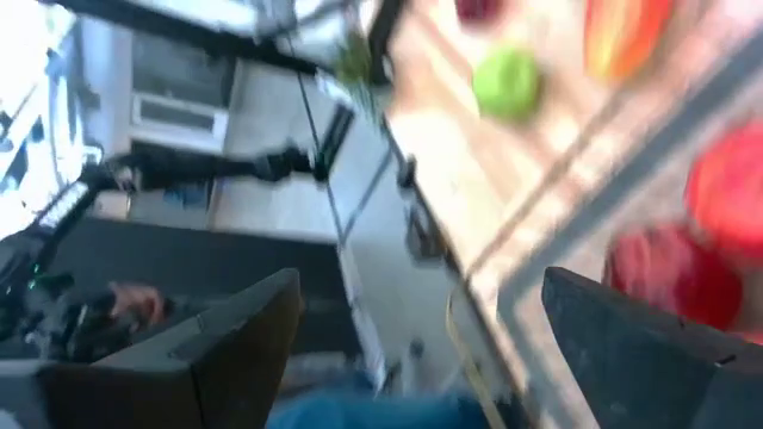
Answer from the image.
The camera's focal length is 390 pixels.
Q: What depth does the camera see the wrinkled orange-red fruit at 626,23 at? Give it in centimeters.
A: about 29.0 centimetres
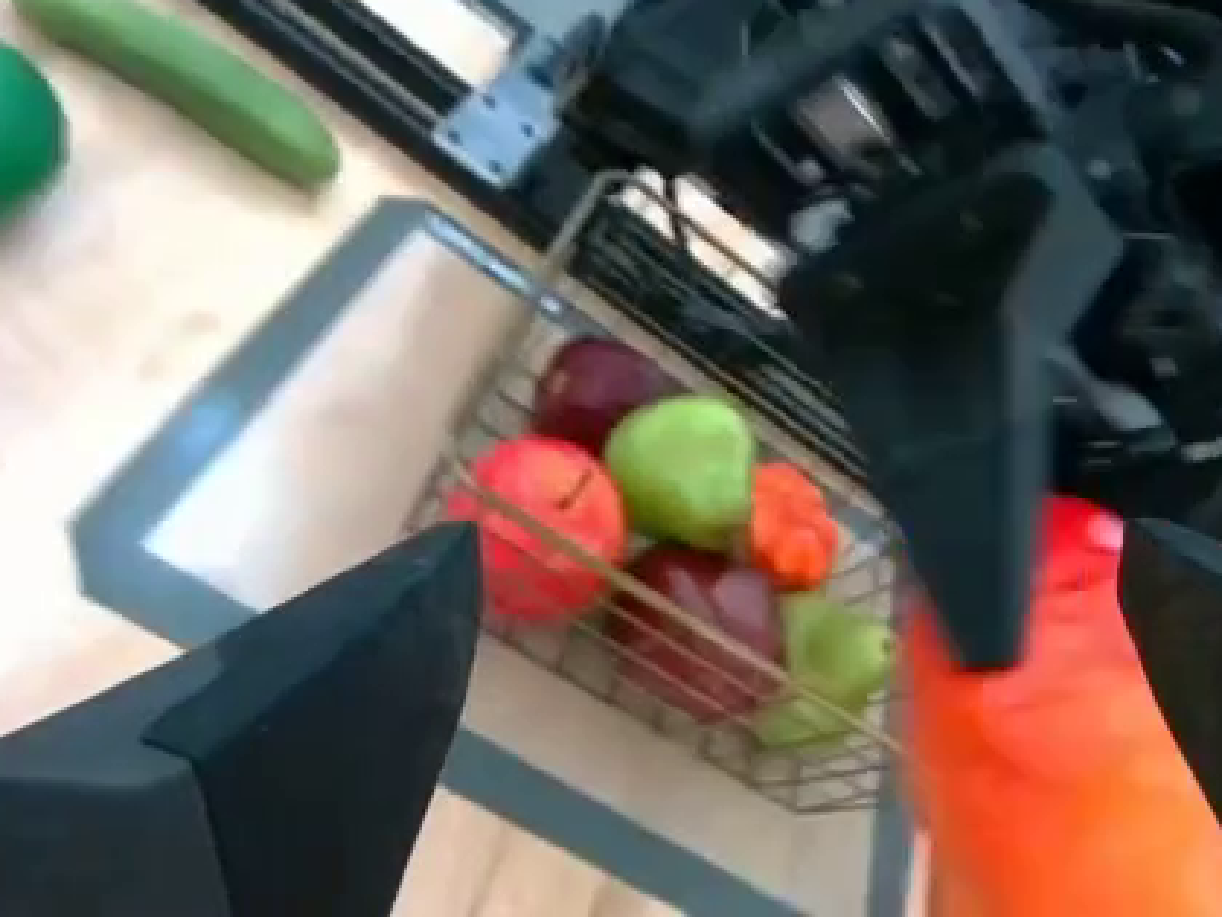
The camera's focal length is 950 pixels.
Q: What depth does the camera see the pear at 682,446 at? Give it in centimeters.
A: about 43.2 centimetres
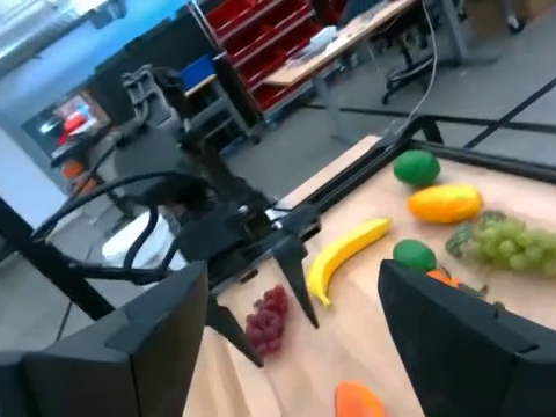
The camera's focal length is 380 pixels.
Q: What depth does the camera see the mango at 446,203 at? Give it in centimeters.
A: about 55.5 centimetres
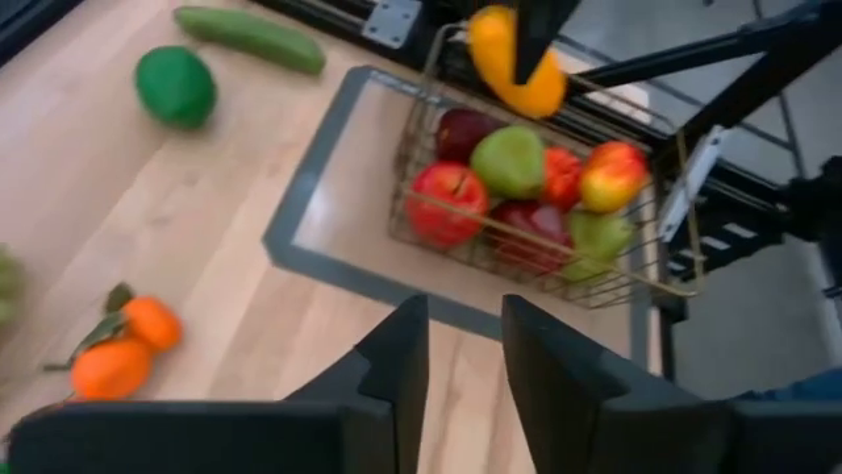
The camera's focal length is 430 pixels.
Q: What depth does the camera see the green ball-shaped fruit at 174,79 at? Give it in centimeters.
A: about 37.6 centimetres
